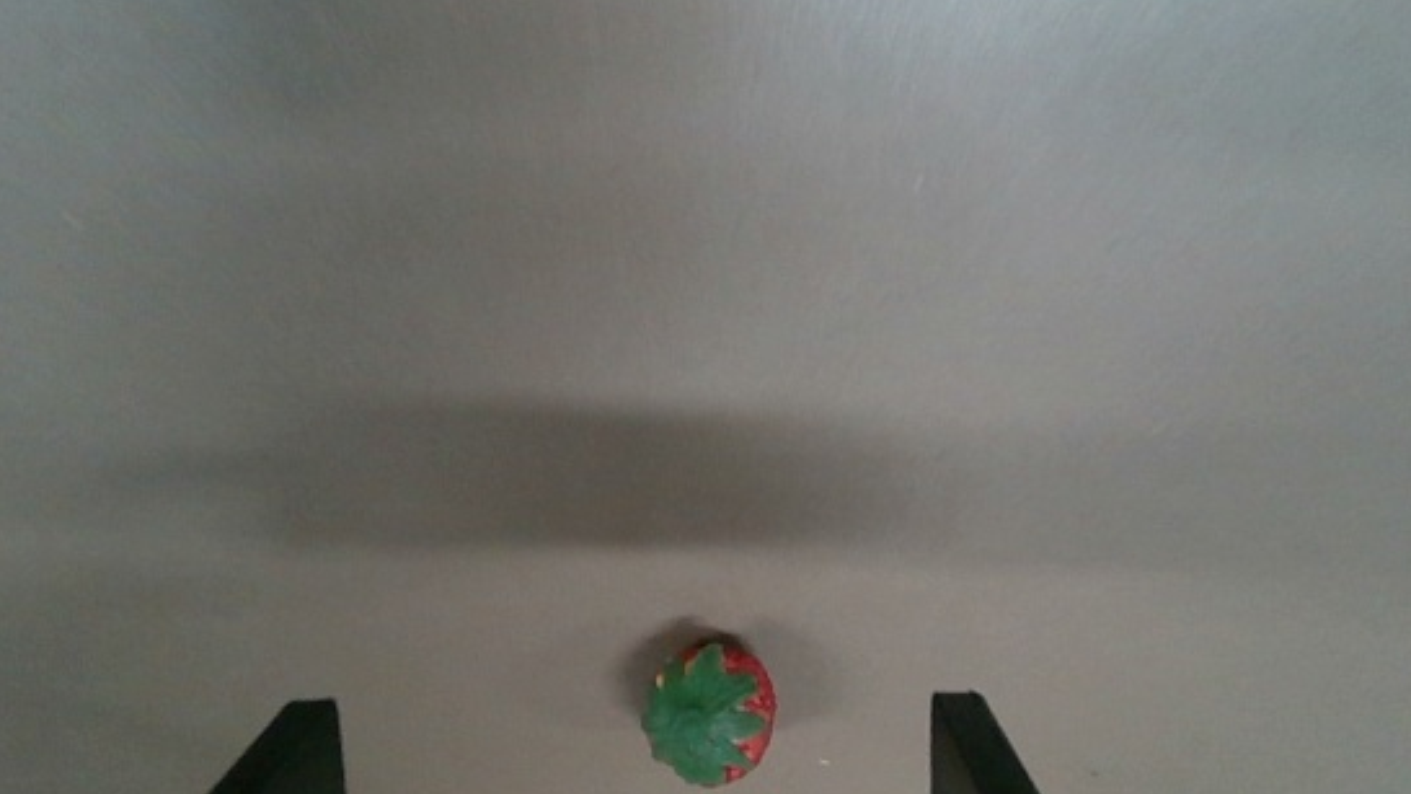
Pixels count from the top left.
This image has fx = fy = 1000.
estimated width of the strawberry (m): 0.03
